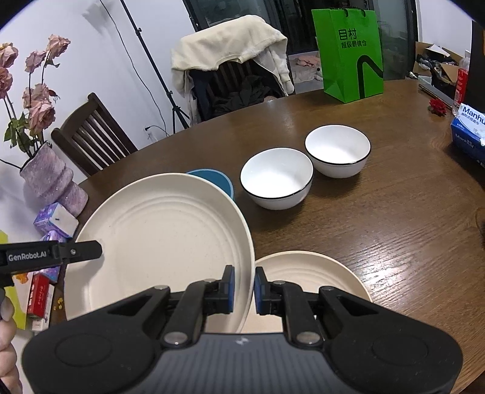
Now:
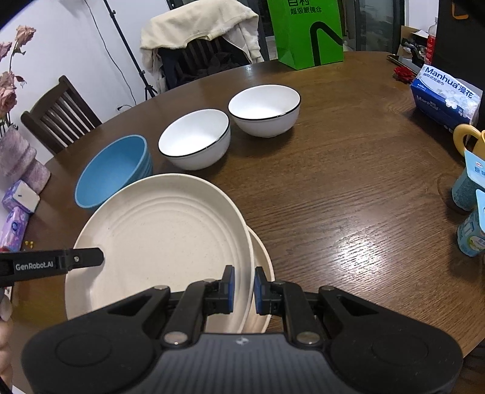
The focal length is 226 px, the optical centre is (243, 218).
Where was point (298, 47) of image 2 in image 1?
[347, 81]
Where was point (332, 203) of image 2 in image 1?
[402, 241]
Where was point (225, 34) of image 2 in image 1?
[256, 57]
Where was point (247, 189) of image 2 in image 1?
[331, 230]
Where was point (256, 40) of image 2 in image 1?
[285, 63]
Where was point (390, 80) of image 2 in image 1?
[427, 113]
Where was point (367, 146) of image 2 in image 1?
[422, 186]
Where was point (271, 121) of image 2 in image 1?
[350, 166]
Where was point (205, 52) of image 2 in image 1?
[236, 75]
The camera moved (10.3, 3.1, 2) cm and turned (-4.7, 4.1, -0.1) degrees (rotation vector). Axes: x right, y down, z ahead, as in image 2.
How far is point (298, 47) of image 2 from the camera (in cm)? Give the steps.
Same point in image 1: (347, 81)
Lens distortion: too large to triangulate
Depth ≈ 43.7 cm
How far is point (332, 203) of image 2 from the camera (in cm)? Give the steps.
Same point in image 1: (402, 241)
Lens distortion: too large to triangulate
Depth ≈ 27.0 cm
